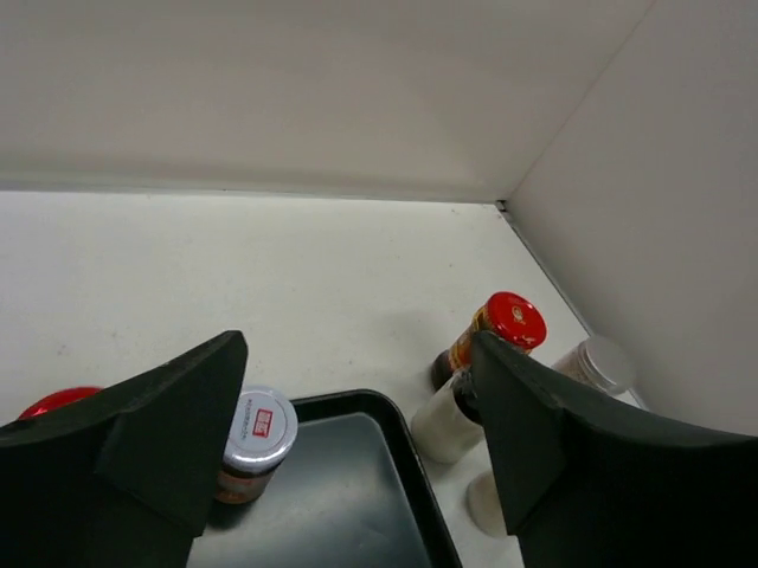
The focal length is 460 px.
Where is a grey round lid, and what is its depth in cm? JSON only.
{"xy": [264, 423], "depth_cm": 33.2}
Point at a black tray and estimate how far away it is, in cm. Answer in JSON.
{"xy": [348, 502], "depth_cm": 41.2}
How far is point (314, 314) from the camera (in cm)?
53.4
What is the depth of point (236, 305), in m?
0.50
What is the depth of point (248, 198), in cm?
61.5
